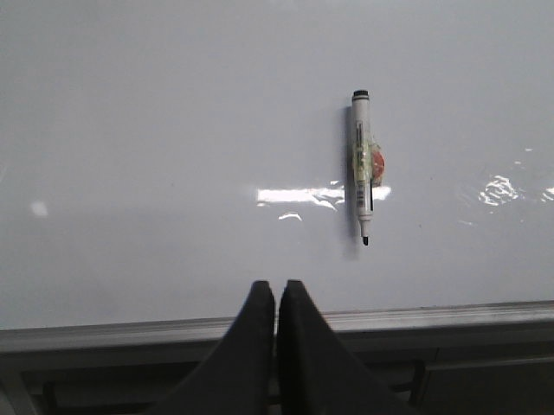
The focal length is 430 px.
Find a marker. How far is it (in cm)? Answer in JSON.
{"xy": [362, 164], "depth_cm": 36.6}
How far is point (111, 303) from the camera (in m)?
0.363
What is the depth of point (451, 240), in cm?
39.6
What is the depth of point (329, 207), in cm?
38.6
